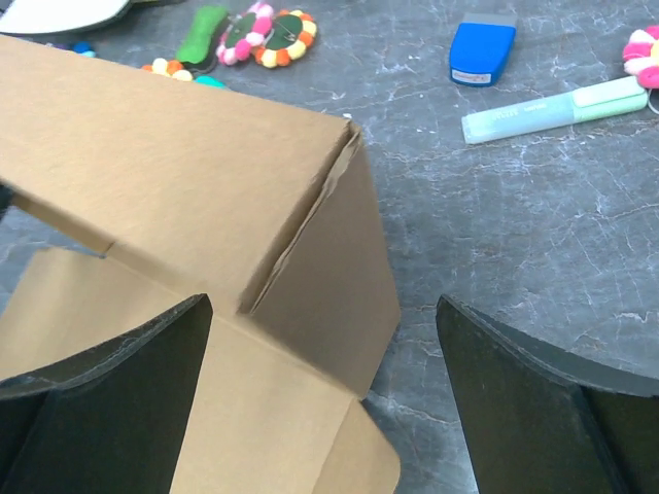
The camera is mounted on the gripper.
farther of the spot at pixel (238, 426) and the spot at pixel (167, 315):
The spot at pixel (238, 426).
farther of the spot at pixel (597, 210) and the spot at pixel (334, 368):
The spot at pixel (597, 210).
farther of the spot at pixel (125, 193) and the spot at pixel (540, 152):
The spot at pixel (540, 152).
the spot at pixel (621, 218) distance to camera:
25 cm.
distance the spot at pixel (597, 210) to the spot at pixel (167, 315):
27 cm.
